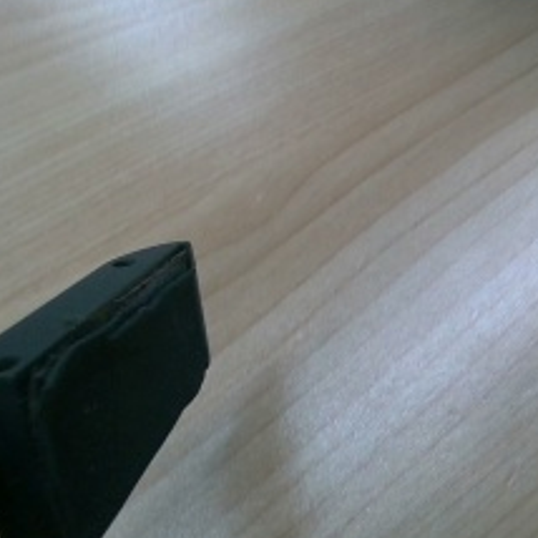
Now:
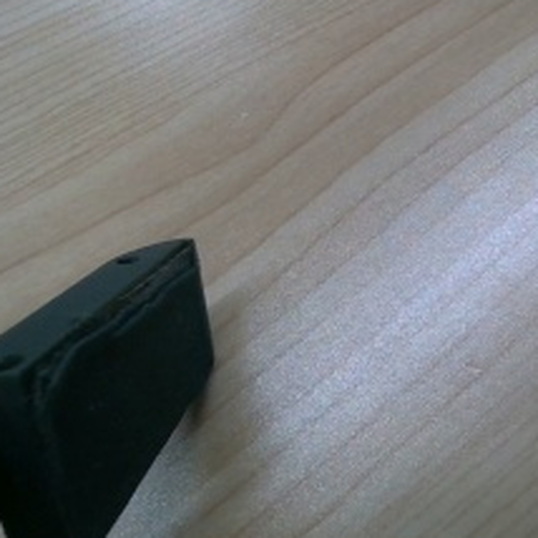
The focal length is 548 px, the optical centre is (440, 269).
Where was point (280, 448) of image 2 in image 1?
[288, 487]
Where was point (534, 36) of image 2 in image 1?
[508, 126]
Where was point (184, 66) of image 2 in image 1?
[209, 156]
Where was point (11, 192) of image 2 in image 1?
[60, 266]
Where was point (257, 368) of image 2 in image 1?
[269, 417]
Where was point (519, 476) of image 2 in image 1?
[493, 510]
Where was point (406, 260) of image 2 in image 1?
[397, 322]
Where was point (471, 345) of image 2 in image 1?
[452, 396]
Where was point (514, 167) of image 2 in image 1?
[490, 240]
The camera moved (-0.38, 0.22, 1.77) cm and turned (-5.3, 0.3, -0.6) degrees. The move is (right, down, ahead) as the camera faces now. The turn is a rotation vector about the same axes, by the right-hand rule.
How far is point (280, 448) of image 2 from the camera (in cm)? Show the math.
Match in image 1: (288, 487)
Lens distortion: small
Corrected for the turn = (288, 487) rotated by (5.3, -0.3, 0.6) degrees = (288, 429)
Parallax in y = 429 - 448 = -19 px
Pixels from centre = 429 - 269 = 160 px
Depth = (focal length * move down - pixels from centre * move ahead) / parallax = (548 * 0.22 - 160 * 1.77) / (-19) = (120.56 - 283.2) / (-19) = -162.64 / (-19) = 8.6 cm
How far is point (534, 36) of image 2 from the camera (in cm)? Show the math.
Match in image 1: (508, 126)
Lens distortion: small
Corrected for the turn = (508, 126) rotated by (5.3, -0.3, 0.6) degrees = (509, 71)
Parallax in y = 71 - 36 = 35 px
Pixels from centre = 71 - 269 = -198 px
Depth = (focal length * move down - pixels from centre * move ahead) / parallax = (548 * 0.22 - (-198) * 1.77) / 35 = (120.56 - (-350.46)) / 35 = 471.02 / 35 = 13.5 cm
